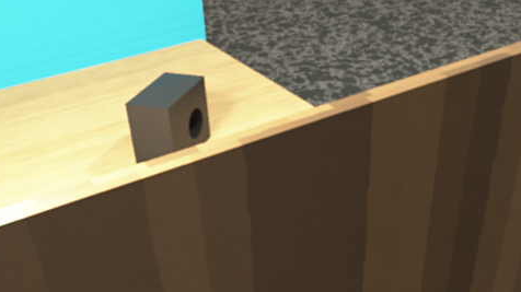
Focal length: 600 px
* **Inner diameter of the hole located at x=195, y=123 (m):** 0.054
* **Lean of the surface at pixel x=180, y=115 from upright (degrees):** 0
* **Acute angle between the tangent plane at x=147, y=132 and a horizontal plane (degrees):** 90
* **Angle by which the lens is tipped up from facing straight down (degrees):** 61
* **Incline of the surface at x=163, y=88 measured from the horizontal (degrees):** 0
